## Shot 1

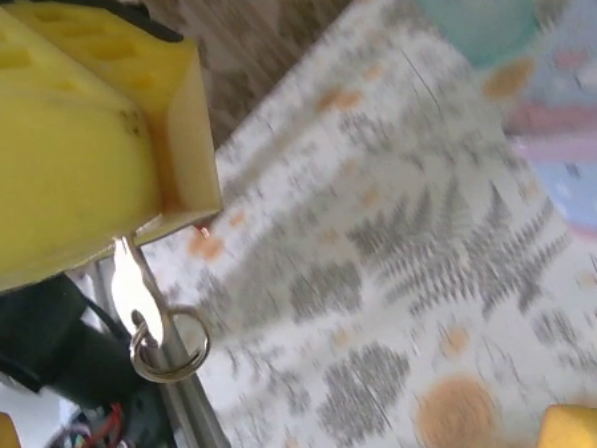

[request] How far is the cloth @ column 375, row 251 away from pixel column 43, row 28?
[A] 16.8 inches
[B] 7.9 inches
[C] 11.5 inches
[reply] [C] 11.5 inches
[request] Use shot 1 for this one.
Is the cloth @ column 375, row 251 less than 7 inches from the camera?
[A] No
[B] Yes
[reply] [A] No
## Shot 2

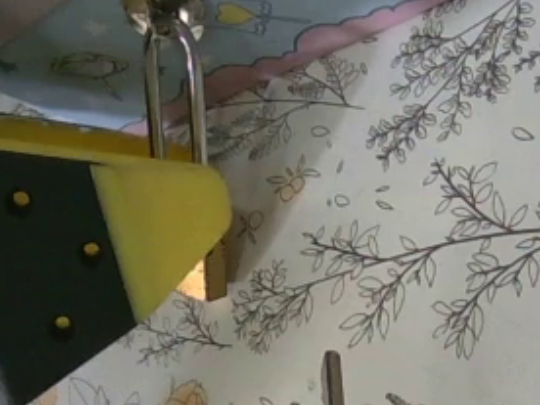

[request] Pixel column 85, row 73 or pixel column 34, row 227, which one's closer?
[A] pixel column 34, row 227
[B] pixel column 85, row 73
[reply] [A] pixel column 34, row 227
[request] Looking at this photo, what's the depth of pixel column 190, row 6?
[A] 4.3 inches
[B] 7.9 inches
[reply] [B] 7.9 inches
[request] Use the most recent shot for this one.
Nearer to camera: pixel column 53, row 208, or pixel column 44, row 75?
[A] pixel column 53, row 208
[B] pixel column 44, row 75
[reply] [A] pixel column 53, row 208
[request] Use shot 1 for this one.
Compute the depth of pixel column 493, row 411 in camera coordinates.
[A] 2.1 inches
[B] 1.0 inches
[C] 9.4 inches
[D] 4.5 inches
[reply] [C] 9.4 inches
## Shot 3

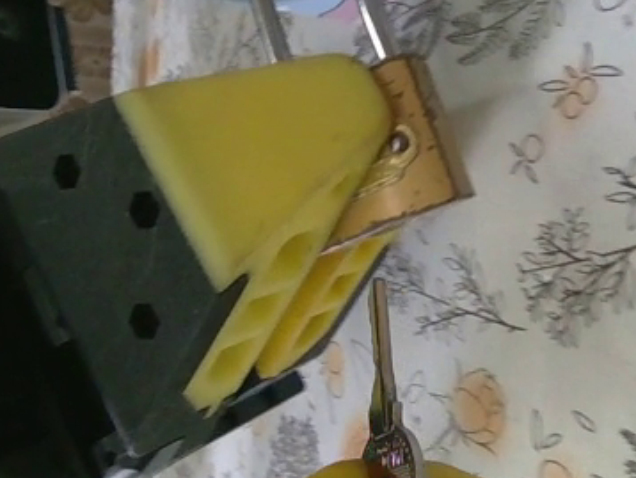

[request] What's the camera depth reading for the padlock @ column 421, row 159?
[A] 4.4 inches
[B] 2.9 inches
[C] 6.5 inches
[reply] [A] 4.4 inches
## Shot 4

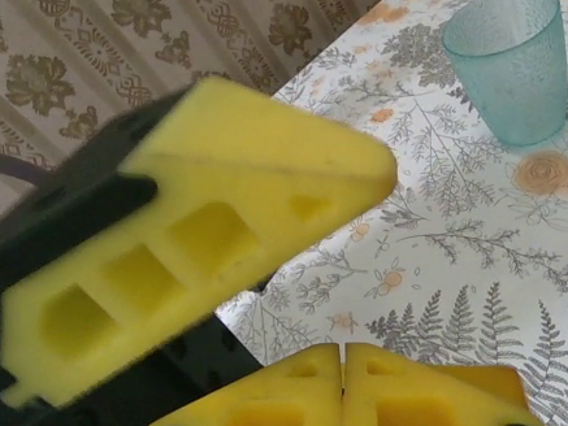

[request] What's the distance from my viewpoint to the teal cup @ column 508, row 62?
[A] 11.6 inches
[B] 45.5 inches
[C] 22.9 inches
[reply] [A] 11.6 inches
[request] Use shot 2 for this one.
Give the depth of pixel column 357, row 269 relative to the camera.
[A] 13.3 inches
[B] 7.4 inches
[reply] [B] 7.4 inches
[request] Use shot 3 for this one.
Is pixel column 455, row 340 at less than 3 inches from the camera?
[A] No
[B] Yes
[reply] [A] No
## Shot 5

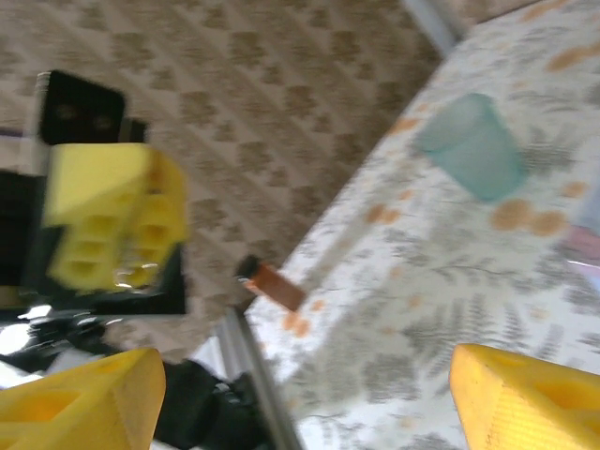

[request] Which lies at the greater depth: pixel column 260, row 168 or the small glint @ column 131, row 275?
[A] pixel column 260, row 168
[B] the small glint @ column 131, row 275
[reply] [A] pixel column 260, row 168
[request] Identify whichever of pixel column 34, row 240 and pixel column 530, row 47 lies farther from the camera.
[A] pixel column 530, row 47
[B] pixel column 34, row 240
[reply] [A] pixel column 530, row 47
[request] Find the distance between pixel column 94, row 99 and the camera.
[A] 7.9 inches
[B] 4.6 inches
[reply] [A] 7.9 inches
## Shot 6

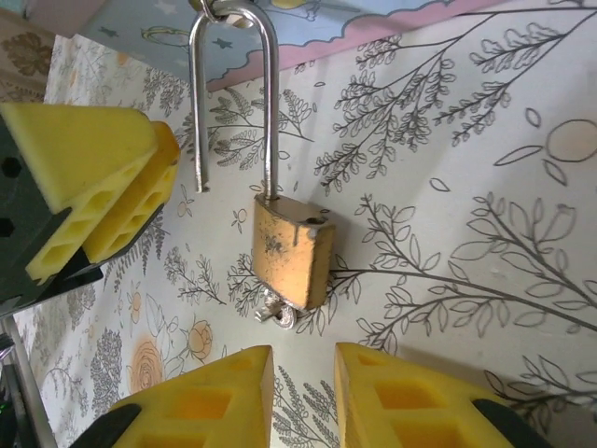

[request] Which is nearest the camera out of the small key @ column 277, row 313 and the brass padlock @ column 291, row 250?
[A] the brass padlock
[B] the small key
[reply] [A] the brass padlock
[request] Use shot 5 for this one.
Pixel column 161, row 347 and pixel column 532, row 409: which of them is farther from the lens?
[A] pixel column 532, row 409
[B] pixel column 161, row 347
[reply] [B] pixel column 161, row 347
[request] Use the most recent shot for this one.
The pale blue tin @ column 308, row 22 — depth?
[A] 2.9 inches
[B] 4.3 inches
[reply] [B] 4.3 inches
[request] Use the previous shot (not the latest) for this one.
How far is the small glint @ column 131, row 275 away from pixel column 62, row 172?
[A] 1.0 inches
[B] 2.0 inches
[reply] [B] 2.0 inches
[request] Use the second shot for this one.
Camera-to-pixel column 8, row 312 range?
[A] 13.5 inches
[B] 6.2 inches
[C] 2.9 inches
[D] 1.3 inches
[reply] [B] 6.2 inches
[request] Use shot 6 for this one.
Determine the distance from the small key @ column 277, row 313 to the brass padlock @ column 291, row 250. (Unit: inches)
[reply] 1.3 inches
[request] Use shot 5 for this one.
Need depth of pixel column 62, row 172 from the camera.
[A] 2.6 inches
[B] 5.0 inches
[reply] [B] 5.0 inches
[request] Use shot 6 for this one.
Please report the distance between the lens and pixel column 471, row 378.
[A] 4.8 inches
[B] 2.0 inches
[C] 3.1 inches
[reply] [C] 3.1 inches
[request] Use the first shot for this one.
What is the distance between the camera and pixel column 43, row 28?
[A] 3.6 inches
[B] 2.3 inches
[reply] [A] 3.6 inches
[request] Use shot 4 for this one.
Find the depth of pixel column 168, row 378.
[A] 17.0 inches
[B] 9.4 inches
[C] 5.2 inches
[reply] [C] 5.2 inches
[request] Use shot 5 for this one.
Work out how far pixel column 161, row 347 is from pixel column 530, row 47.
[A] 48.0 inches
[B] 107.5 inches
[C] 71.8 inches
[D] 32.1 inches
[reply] [D] 32.1 inches
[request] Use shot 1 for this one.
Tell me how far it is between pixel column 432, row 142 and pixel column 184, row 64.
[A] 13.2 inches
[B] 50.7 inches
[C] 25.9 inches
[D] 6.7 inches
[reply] [A] 13.2 inches
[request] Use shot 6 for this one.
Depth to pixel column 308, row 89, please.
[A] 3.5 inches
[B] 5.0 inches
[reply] [B] 5.0 inches
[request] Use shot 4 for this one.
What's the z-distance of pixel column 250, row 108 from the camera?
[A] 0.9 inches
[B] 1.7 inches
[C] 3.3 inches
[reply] [C] 3.3 inches
